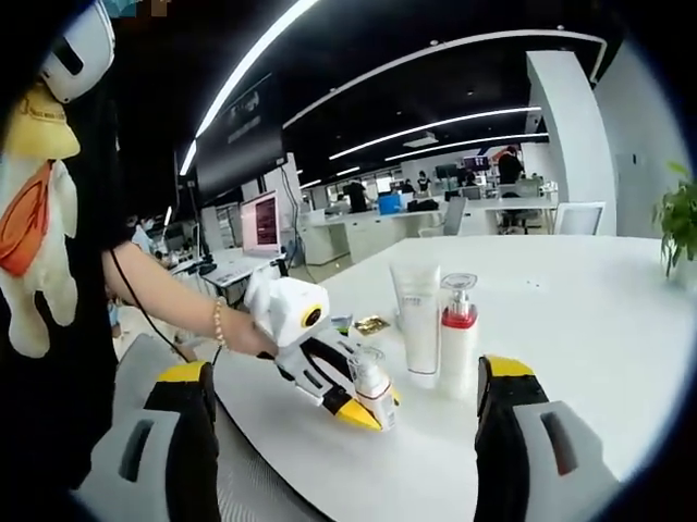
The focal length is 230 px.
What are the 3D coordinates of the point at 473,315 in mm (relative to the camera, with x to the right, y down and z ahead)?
(137, 57, 215)

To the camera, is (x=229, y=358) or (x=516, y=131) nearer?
(x=229, y=358)

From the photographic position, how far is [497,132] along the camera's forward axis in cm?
416.1

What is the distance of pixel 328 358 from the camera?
0.833 feet

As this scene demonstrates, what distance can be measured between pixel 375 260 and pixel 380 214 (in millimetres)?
2231

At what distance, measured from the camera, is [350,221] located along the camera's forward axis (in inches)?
126.55

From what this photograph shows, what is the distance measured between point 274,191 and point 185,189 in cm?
110.3

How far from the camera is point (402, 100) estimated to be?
3.170 metres

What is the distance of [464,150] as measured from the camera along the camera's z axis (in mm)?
4781

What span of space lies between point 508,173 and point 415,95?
2117mm

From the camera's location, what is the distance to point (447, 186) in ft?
16.543

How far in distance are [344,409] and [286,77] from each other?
10.739 feet

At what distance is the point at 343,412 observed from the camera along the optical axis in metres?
0.191

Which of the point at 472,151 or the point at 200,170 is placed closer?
the point at 200,170

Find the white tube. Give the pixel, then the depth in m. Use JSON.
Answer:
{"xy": [416, 318], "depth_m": 0.261}

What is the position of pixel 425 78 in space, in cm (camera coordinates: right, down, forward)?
(118.3, -271.8, 245.1)

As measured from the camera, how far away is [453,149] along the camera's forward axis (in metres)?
4.941

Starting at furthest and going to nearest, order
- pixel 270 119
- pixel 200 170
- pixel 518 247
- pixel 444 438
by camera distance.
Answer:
pixel 200 170 > pixel 518 247 > pixel 270 119 > pixel 444 438

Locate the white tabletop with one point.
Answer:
(566, 327)

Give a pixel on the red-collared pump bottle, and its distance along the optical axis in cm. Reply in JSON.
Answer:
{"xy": [457, 332], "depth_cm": 21.7}
